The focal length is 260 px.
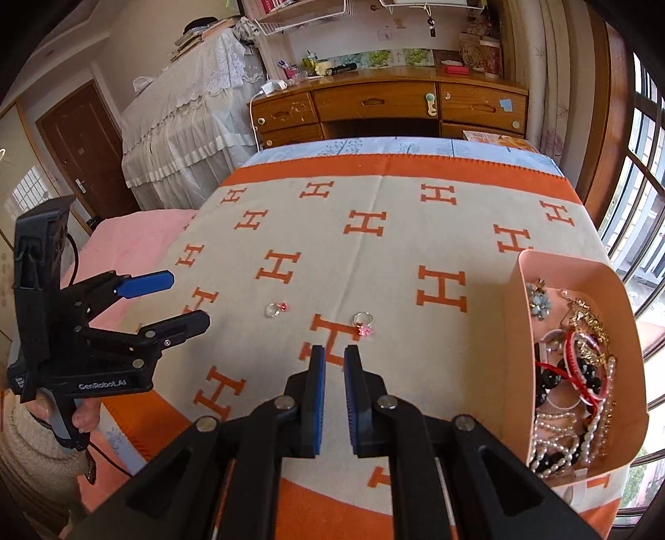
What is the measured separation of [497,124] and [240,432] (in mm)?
1045

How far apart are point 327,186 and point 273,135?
3.016ft

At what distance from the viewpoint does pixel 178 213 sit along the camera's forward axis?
2.534 feet

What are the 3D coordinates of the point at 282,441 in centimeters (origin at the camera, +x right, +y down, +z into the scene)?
(-1.5, 4.5, 6.3)

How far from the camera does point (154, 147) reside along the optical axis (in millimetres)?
1174

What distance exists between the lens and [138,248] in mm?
715

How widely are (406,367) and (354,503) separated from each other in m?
0.111

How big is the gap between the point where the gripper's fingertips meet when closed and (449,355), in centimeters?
10.2

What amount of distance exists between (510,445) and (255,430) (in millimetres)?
157

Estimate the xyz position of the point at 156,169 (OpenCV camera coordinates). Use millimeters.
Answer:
(-1207, -800, 1294)

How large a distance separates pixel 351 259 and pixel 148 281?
205 mm

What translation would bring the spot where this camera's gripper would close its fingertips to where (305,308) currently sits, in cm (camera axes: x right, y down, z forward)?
(-2.7, -1.6, 10.6)

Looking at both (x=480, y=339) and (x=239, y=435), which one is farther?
(x=480, y=339)

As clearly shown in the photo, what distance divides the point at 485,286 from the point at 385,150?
31.7 cm

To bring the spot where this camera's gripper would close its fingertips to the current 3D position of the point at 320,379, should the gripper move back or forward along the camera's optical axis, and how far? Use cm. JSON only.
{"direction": "back", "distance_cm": 4.1}

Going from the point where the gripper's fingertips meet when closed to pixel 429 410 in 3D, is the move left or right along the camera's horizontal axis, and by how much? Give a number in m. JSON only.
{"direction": "right", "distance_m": 0.067}

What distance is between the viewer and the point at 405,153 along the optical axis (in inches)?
15.03

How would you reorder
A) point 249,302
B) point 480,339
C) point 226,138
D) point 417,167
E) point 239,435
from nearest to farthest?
point 239,435 < point 480,339 < point 249,302 < point 417,167 < point 226,138

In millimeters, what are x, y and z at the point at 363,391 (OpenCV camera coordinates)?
(10, 36, 81)

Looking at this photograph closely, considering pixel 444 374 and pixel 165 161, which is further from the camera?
pixel 165 161

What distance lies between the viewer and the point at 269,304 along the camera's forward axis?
0.248 metres

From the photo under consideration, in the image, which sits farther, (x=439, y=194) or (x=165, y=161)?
(x=165, y=161)

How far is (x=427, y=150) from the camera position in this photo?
374 millimetres

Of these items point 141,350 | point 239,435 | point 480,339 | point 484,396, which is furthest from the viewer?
point 480,339

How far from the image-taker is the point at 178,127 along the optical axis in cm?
103.5

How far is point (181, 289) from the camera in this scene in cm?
30.2

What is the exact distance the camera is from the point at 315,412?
7.2 centimetres
